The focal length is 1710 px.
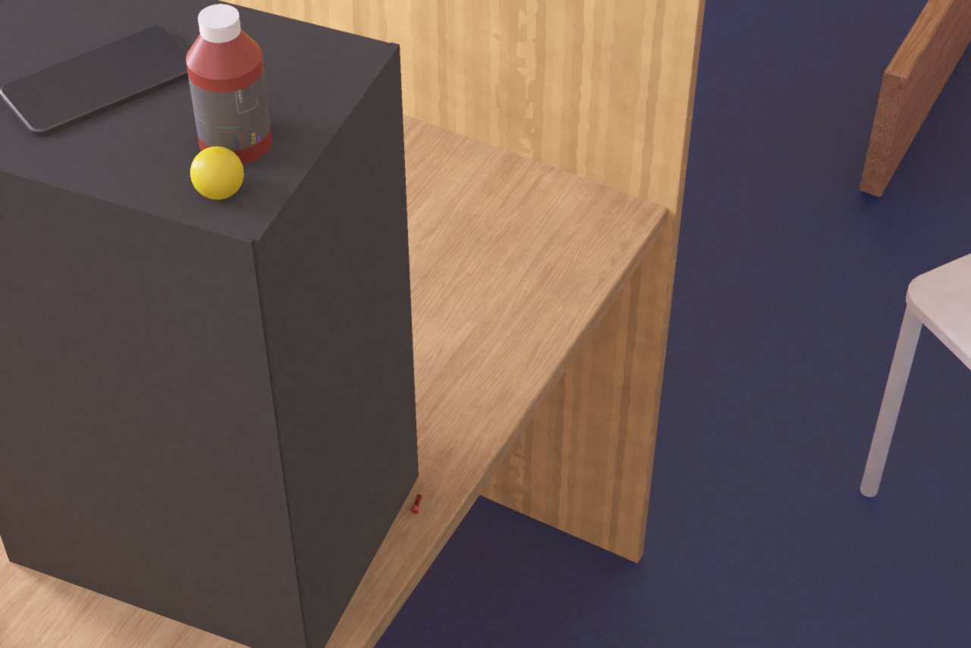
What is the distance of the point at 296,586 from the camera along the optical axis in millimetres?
1581

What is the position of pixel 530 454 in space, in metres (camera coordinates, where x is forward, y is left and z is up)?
(2.634, -0.070, -0.202)

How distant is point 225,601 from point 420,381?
0.397 m

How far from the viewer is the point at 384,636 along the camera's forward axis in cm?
258.6

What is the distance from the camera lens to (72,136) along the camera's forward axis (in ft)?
4.428

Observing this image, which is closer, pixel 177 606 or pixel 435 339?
pixel 177 606

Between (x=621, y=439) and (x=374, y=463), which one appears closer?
(x=374, y=463)

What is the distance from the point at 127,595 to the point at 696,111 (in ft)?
6.671

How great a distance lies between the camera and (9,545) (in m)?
1.744

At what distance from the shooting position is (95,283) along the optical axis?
4.510 ft

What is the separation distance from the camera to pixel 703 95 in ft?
11.459

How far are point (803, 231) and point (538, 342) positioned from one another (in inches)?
53.30

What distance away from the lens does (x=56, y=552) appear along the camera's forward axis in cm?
171.6

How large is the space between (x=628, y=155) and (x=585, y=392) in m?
0.465

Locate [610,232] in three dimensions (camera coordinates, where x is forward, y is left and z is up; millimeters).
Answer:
(2115, -155, 113)

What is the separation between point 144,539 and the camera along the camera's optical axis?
163.0 centimetres

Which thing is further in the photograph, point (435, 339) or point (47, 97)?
point (435, 339)
